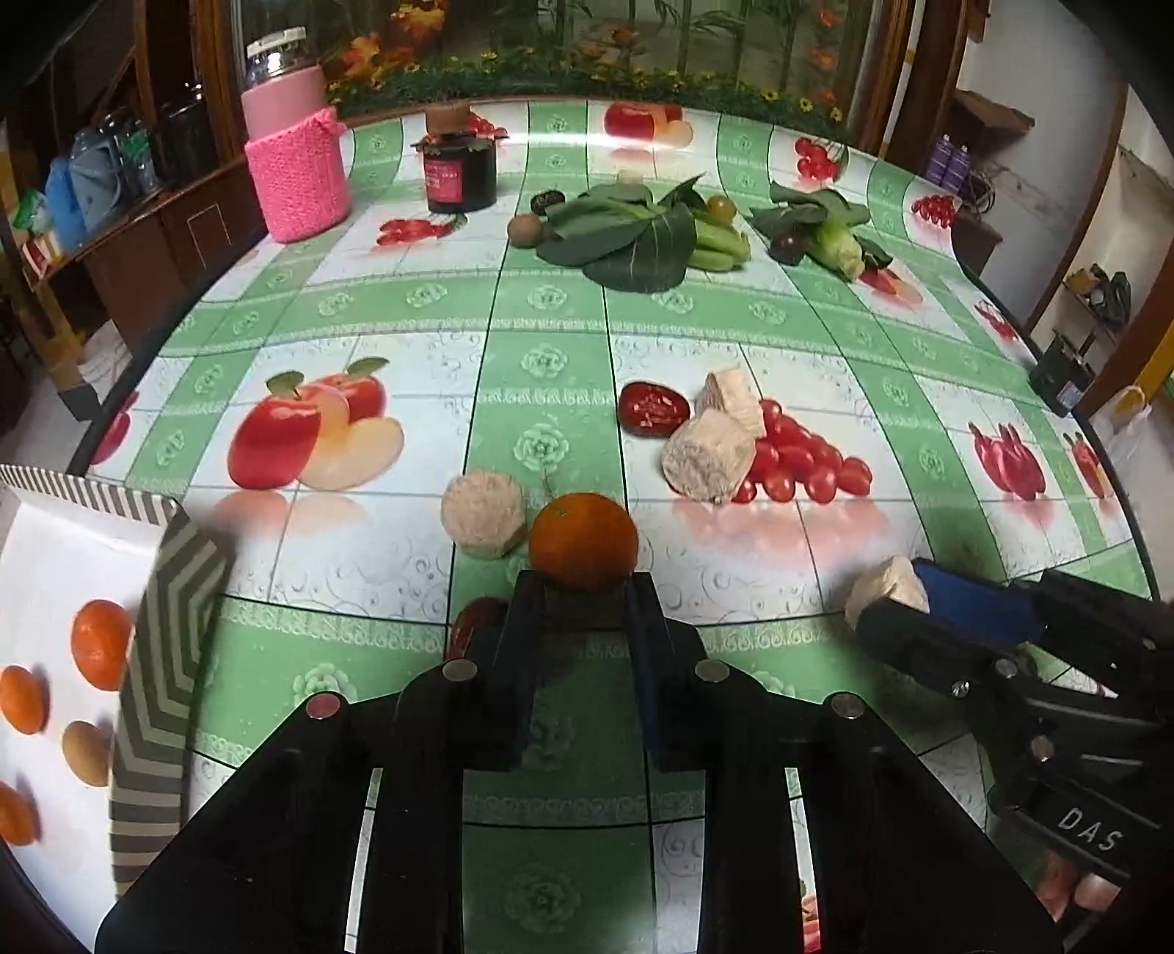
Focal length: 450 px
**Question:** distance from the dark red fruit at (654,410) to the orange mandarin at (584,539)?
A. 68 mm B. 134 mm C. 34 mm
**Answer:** A

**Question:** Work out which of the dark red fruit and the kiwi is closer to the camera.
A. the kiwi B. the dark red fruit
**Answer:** B

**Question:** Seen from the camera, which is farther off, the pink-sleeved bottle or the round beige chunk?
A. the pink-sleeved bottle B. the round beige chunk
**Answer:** A

